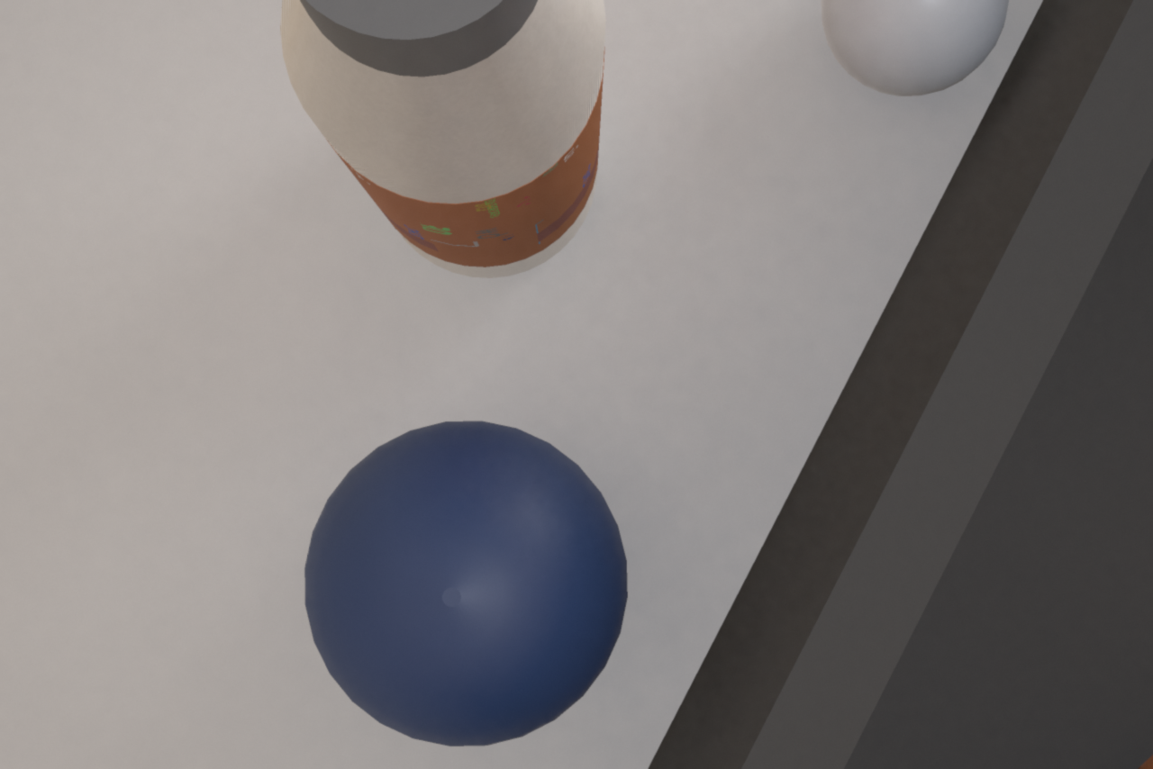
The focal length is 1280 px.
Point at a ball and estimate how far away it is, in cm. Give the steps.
Position in the image: (466, 583)
Opposite edges: (426, 426), (505, 740)
Apparent size = √((505 - 426)² + (740 - 426)²) = 324 px
Actual size ≈ 5.4 cm
Depth = focal length · actual size / apparent size = 1280 · 5.4 / 324 = 21.3 cm
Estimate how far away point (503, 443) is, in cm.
21.5
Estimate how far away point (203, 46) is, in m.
0.26
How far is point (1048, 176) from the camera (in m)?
0.18
